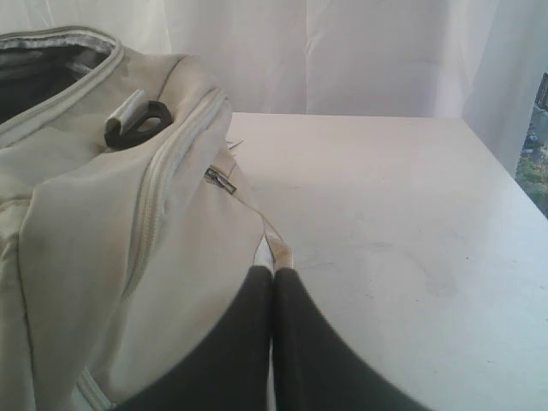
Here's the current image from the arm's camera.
Q: Which one is farther, camera-wise: the spot at pixel column 273, row 255 or the spot at pixel column 272, row 45?
A: The spot at pixel column 272, row 45.
Q: Which one is farther, camera-wise: the spot at pixel column 88, row 265 or the spot at pixel column 187, row 94?
A: The spot at pixel column 187, row 94.
Q: Which one is farther, camera-wise: the spot at pixel column 358, row 91 or the spot at pixel column 123, row 186?
A: The spot at pixel column 358, row 91.
